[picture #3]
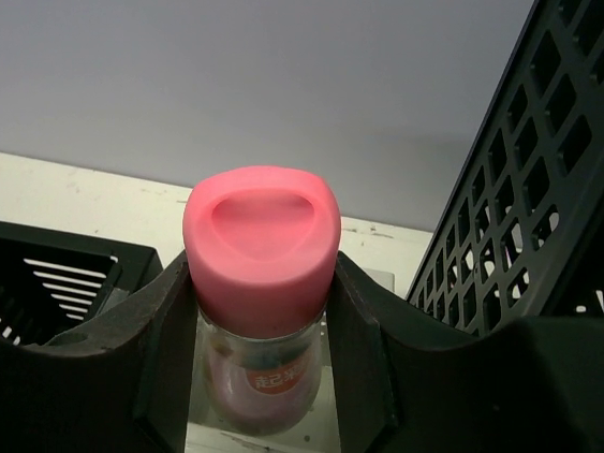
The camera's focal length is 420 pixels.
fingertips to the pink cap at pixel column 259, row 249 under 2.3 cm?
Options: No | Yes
No
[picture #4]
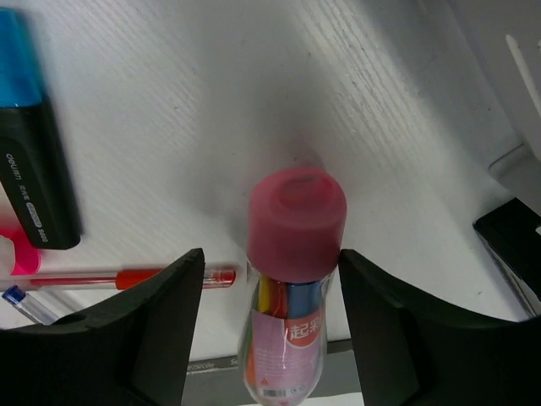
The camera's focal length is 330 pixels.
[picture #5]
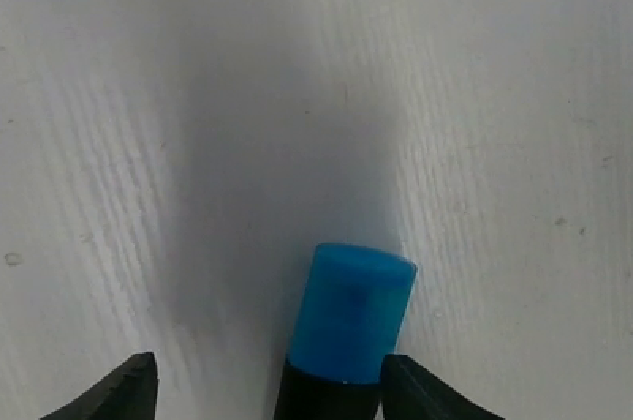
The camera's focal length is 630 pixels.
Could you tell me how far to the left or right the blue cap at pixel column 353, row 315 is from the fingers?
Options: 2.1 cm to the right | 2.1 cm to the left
2.1 cm to the right
